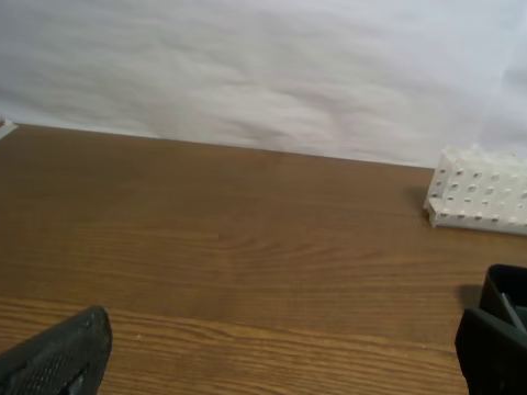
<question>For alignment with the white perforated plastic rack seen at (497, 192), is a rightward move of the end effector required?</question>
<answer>Yes.</answer>
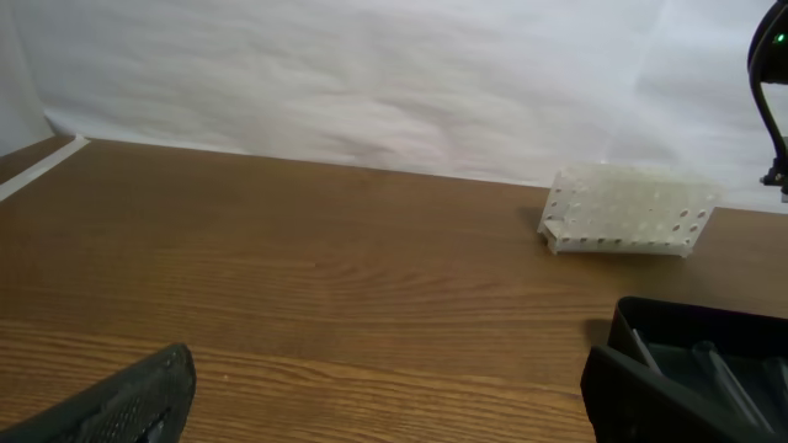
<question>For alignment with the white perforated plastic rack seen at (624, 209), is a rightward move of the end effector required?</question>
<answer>Yes.</answer>
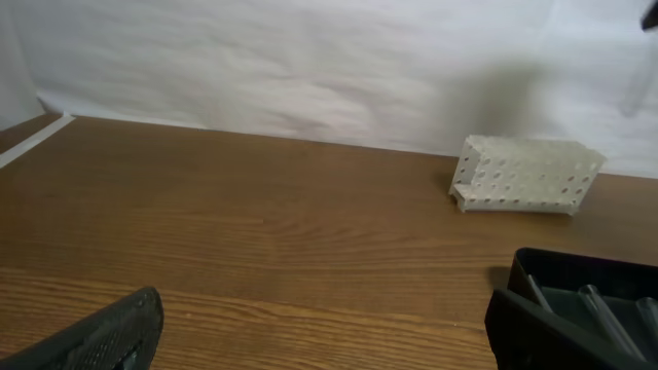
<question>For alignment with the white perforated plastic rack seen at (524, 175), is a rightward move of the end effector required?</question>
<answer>Yes.</answer>
